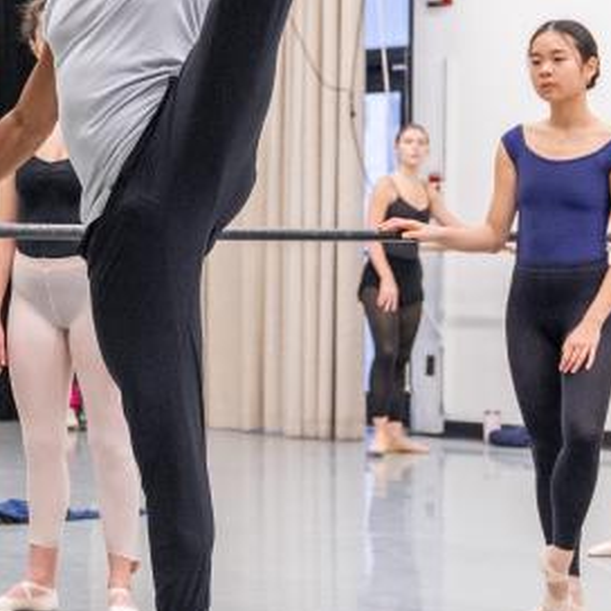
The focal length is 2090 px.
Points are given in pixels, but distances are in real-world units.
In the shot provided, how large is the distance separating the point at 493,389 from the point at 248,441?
1214 mm

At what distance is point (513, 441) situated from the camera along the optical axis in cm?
973

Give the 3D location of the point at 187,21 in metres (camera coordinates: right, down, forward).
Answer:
(-0.20, -0.48, 3.47)

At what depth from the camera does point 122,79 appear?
11.3ft

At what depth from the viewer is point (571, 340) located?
4.62 m

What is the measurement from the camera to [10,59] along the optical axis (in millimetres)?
11195

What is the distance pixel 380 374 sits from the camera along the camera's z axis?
9.41 metres

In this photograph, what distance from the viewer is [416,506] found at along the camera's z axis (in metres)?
7.33

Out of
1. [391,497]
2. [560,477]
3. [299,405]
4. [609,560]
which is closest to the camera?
[560,477]

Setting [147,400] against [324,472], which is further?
[324,472]

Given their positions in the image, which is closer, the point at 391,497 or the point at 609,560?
the point at 609,560

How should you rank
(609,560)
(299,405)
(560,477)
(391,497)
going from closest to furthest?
(560,477) < (609,560) < (391,497) < (299,405)

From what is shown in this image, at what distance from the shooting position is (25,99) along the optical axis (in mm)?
3800

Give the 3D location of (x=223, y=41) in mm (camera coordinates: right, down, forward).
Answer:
(-128, -415, 3268)

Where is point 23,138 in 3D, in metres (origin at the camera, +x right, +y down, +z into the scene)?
(-0.52, -0.31, 3.81)

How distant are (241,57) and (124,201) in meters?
0.33

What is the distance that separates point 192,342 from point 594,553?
2749mm

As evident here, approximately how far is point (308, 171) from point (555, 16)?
1.46 meters

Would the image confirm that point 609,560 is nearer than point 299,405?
Yes

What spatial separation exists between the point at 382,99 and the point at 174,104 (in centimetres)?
717

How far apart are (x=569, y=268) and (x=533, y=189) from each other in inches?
8.5

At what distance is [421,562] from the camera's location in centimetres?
594

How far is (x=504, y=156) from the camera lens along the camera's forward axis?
493 centimetres
